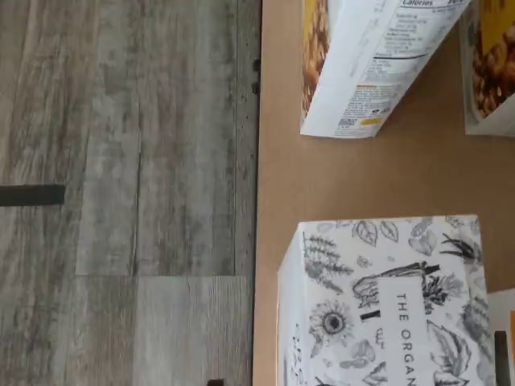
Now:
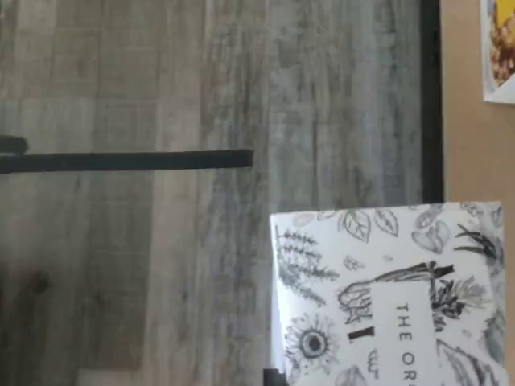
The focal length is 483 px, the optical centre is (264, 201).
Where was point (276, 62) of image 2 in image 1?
[100, 88]
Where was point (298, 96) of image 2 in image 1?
[123, 126]
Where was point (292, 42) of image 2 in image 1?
[120, 68]
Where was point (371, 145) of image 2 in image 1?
[201, 181]
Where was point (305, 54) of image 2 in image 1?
[134, 81]
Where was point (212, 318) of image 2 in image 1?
out of view
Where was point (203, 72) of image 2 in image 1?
[17, 97]
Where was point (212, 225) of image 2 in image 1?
[8, 273]
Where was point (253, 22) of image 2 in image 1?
[78, 45]
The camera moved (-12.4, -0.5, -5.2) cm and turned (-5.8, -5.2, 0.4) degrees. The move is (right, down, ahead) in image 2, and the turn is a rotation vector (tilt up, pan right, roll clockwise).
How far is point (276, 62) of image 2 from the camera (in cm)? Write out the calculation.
Match in image 1: (100, 88)
Lens distortion: small
Corrected for the turn = (100, 88) rotated by (5.8, 5.2, -0.4) degrees = (143, 40)
Shift in x = 143 - 276 = -133 px
Pixels from centre = 143 - 264 = -121 px
Depth = (focal length × move right - pixels from centre × move ahead) / shift = (483 × (-12.4) - (-121) × (-5.2)) / (-133) = (-5989.2 - 629.2) / (-133) = -6618.4 / (-133) = 49.8 cm
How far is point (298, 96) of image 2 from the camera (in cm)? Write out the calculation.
Match in image 1: (123, 126)
Lens distortion: small
Corrected for the turn = (123, 126) rotated by (5.8, 5.2, -0.4) degrees = (166, 78)
Shift in x = 166 - 298 = -132 px
Pixels from centre = 166 - 264 = -98 px
Depth = (focal length × move right - pixels from centre × move ahead) / shift = (483 × (-12.4) - (-98) × (-5.2)) / (-132) = (-5989.2 - 509.6) / (-132) = -6498.8 / (-132) = 49.2 cm
